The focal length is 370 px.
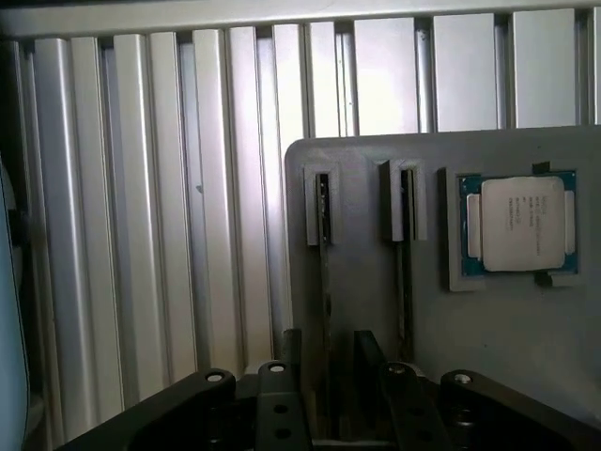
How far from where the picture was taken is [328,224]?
6.44 inches

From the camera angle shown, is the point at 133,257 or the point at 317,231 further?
the point at 133,257

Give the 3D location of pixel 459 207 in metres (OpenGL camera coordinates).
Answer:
(0.073, 0.010, -0.168)

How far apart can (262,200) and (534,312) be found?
14.6cm

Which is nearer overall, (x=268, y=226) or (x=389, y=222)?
(x=389, y=222)

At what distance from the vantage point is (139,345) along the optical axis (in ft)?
0.631

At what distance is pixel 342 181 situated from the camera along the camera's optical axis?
0.178m

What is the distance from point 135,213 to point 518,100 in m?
0.203

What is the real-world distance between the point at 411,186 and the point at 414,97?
0.195ft

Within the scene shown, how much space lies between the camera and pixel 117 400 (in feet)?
0.633

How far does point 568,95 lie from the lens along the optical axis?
0.603ft

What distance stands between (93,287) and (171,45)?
0.132 meters

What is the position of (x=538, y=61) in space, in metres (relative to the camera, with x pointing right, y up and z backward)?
(0.120, 0.084, -0.183)

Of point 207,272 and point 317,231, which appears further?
point 207,272

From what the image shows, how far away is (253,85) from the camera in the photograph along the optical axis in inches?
7.40

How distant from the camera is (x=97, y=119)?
0.189 meters

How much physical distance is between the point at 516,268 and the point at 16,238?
8.88 inches

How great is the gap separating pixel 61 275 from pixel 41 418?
75 millimetres

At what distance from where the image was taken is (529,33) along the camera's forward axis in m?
0.183

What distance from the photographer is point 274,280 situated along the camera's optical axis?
19.2cm

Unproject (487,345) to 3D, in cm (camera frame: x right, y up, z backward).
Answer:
(9.3, -5.7, -18.1)
